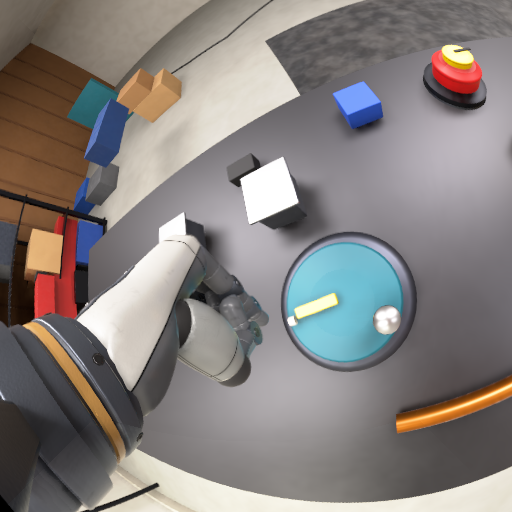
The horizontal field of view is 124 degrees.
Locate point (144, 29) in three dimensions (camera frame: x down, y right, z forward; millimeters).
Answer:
(-6199, -3051, 3787)

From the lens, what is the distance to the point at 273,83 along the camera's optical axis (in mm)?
1604

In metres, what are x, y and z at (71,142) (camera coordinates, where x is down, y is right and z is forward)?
(-2.584, -4.200, 3.773)

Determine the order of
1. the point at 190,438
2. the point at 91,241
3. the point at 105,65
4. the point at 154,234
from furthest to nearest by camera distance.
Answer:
the point at 105,65
the point at 91,241
the point at 154,234
the point at 190,438

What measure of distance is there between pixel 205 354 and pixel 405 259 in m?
0.273

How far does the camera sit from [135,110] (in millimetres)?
2319

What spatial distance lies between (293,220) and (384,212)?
0.440ft

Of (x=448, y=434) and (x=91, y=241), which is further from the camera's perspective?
(x=91, y=241)

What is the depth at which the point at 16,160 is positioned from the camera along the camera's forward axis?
255.5 centimetres

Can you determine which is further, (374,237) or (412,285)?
(374,237)

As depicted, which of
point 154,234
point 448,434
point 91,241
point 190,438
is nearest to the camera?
point 448,434

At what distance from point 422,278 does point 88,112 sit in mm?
4719

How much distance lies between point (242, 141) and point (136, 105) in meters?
2.849

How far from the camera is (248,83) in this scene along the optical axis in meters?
1.763

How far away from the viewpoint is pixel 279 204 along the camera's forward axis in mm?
301

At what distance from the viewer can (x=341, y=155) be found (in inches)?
12.90

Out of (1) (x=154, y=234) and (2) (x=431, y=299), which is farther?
(1) (x=154, y=234)

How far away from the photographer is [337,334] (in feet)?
0.845

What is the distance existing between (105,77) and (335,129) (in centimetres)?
844.9

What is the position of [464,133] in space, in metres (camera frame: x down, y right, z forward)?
(-0.185, 0.314, 0.222)

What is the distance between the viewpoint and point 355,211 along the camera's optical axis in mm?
306

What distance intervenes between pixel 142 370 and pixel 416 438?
0.356 m

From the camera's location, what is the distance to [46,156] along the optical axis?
3.188 m
